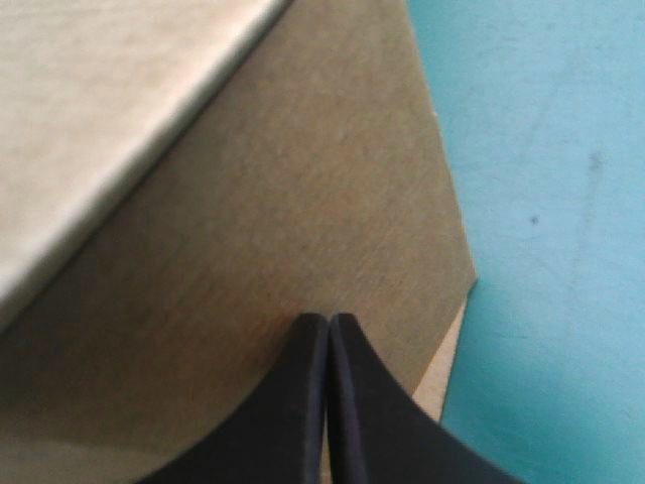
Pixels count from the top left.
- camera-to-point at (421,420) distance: 76 mm
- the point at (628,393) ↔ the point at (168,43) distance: 213 mm
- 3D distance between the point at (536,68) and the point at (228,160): 217 mm
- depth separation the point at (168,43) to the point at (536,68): 173 mm
